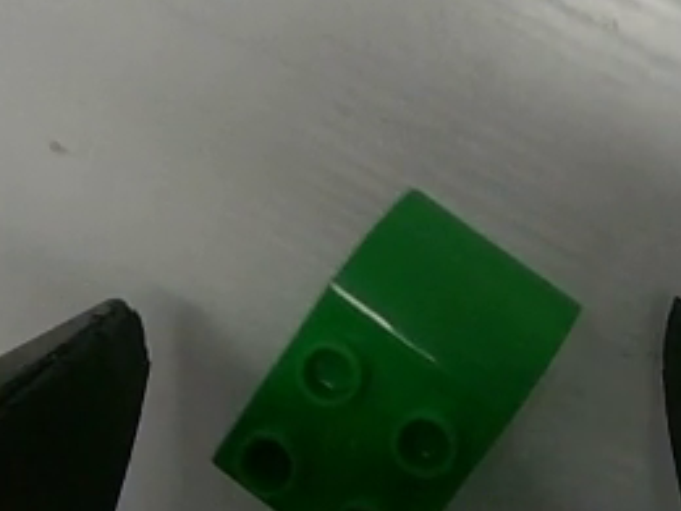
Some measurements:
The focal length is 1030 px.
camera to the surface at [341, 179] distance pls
159 millimeters.
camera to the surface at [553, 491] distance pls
157 millimeters.
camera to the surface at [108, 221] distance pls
170 millimeters.
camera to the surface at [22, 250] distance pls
175 millimeters.
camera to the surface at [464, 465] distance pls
140 millimeters.
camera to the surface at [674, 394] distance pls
143 millimeters.
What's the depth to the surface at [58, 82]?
169 millimeters.
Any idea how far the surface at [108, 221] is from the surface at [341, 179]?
40 millimeters.
